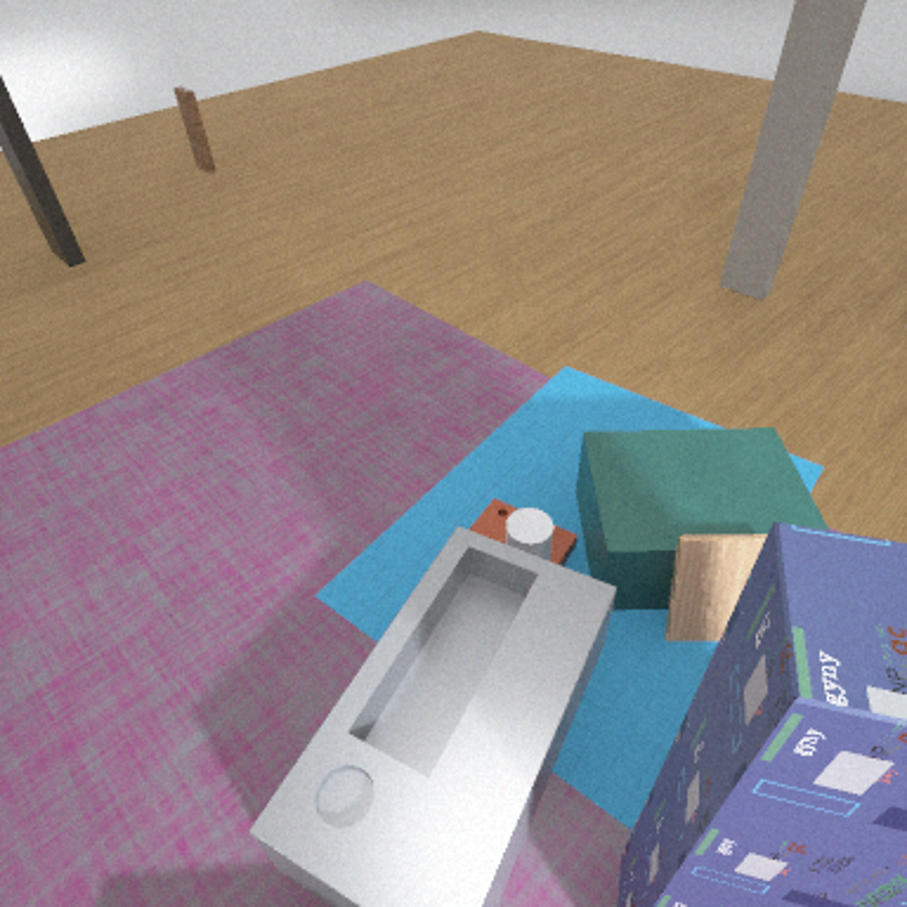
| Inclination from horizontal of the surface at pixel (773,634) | 90 degrees |
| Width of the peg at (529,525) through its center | 3.0 centimeters |
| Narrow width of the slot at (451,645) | 4.4 centimeters |
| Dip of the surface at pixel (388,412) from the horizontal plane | 0 degrees |
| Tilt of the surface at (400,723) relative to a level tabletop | 0 degrees |
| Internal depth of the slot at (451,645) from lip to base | 2.6 centimeters |
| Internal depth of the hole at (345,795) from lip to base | 0.6 centimeters |
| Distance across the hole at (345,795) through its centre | 2.6 centimeters |
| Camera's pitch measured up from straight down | 47 degrees |
